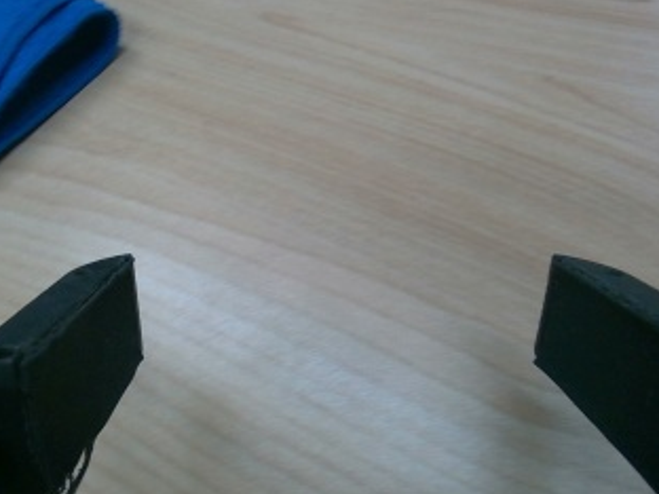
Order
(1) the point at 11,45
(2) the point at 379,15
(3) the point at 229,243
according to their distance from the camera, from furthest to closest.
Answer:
(2) the point at 379,15 → (1) the point at 11,45 → (3) the point at 229,243

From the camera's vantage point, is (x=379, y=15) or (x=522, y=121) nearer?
(x=522, y=121)

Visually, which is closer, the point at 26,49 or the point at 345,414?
the point at 345,414

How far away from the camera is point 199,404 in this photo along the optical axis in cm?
11.6

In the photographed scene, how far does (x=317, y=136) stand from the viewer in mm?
159

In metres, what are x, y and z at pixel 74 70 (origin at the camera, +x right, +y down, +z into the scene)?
(-0.102, -0.071, 0.176)

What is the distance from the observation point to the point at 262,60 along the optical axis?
0.597 feet

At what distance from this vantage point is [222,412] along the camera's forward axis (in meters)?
0.12

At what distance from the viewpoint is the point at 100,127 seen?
0.17 metres

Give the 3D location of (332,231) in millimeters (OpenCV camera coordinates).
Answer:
(1, -5, 140)

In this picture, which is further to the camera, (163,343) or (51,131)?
(51,131)

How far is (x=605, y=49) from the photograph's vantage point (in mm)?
174

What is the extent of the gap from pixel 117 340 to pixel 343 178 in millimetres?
89

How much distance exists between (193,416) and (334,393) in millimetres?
37

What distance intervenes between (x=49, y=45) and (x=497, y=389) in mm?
188

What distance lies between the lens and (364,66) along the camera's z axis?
0.18 metres

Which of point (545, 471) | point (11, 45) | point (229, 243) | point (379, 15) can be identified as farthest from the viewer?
point (379, 15)

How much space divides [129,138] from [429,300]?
0.12 m

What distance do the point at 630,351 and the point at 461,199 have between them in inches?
2.94

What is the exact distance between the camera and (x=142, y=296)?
5.21 inches

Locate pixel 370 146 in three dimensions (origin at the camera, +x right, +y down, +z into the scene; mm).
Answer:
(14, -34, 156)

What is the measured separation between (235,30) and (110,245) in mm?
110

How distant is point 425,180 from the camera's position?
0.483 feet
